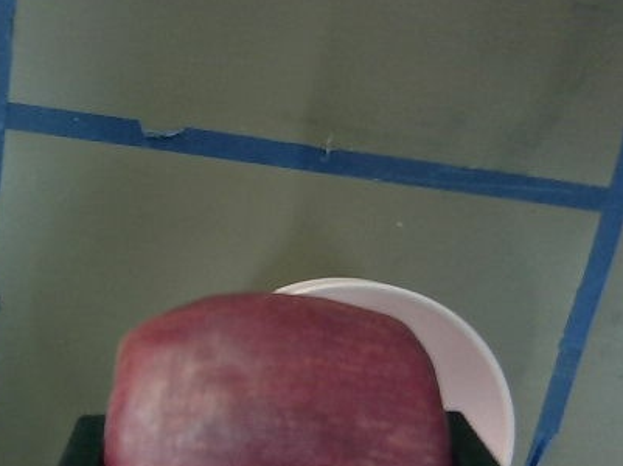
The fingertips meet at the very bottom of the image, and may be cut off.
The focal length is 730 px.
[INFO] range to the dark red apple from gripper tips: 3.8cm
